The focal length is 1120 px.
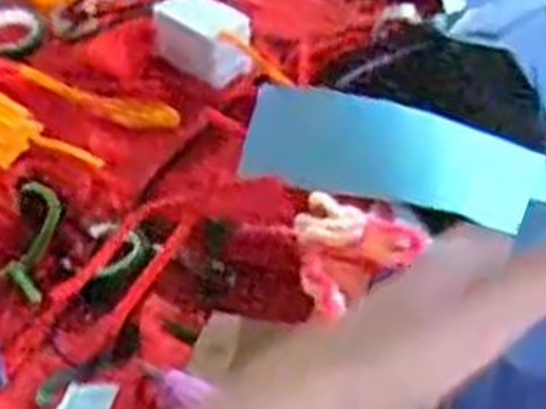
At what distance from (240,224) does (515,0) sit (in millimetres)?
254

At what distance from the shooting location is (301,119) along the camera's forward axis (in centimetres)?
75.5

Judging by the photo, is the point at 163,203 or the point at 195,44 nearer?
the point at 163,203

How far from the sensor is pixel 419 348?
313 millimetres

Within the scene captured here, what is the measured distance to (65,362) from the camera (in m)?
0.67

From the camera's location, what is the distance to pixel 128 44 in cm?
85.7

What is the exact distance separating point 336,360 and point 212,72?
0.54 m

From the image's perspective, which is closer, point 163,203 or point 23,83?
point 163,203

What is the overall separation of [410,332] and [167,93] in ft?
1.74

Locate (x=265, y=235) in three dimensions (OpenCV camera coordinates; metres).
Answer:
(-0.006, 0.020, 0.745)

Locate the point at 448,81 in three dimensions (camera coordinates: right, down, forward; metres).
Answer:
(0.119, -0.085, 0.797)

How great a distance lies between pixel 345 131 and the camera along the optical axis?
0.76m

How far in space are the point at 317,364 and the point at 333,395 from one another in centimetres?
1.0

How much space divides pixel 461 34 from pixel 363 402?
0.52 meters

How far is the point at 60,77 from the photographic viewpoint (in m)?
0.84

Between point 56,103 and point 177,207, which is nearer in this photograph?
point 177,207

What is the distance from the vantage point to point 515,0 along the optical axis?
814 mm

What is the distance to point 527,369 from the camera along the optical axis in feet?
1.15

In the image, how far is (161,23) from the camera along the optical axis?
84.2 cm

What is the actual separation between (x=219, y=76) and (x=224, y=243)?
14.7 cm

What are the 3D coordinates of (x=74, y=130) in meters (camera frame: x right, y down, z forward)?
(-0.143, -0.054, 0.801)
